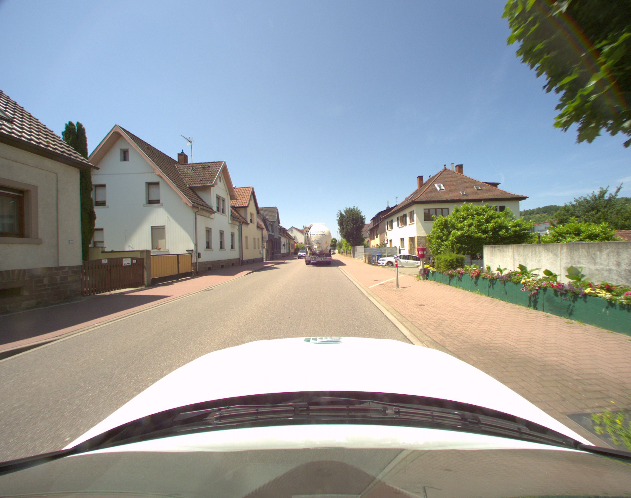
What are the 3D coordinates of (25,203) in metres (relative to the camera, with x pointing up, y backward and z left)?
(1.27, -6.89, 8.58)

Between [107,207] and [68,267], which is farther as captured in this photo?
[107,207]

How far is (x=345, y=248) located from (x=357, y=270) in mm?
29925

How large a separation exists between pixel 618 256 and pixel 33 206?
1573cm

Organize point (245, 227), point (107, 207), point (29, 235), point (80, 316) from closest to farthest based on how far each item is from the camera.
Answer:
point (80, 316), point (29, 235), point (107, 207), point (245, 227)

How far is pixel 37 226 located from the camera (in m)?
6.98

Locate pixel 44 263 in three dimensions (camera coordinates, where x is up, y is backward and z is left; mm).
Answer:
(-476, -7117, 8303)

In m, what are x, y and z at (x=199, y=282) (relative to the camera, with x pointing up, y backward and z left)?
(-1.82, -12.61, 6.42)

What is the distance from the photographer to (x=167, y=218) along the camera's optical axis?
15.5m

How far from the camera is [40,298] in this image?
699 centimetres

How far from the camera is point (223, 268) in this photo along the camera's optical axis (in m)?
20.0

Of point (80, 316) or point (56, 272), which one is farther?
point (56, 272)

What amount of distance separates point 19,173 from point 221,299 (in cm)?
647

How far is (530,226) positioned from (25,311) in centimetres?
2582

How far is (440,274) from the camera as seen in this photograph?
8.97 meters

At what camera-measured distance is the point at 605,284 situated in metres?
6.01

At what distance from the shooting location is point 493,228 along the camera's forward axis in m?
17.7

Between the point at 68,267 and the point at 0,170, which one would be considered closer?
the point at 0,170

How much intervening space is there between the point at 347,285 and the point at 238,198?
2165 cm

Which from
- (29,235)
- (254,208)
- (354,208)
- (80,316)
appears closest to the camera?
(80,316)

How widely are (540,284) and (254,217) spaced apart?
92.5 feet

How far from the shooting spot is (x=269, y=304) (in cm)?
673

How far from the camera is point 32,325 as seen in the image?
17.1 feet
